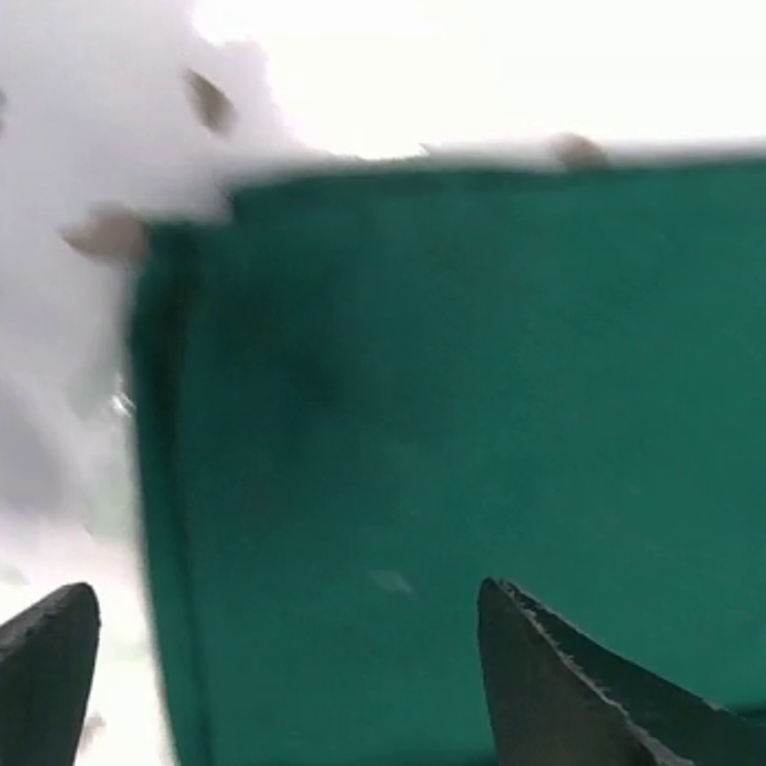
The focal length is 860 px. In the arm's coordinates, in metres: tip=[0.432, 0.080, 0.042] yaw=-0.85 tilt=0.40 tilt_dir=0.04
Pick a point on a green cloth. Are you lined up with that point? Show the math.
Green cloth: at (707, 405)
Spot straight below the gripper: (260, 512)
Offset right in the image ≈ 0.099 m
Offset up in the image ≈ 0.011 m
Image right, in the arm's axes = (cos(yaw), sin(yaw)) = (cos(-0.85), sin(-0.85)) = (0.660, -0.751)
Image up, in the arm's axes = (-sin(yaw), cos(yaw)) = (0.751, 0.660)
Move = offset right × image right + offset up × image up = 0.099 × (0.660, -0.751) + 0.011 × (0.751, 0.660) = (0.074, -0.067) m
New position = tip + move = (0.432, 0.080) + (0.074, -0.067) = (0.506, 0.013) m
Distance to move = √(0.074² + (-0.067)²) = 0.100 m
Lined up (within 0.02 m)? 0.100 ≥ 0.02, so no
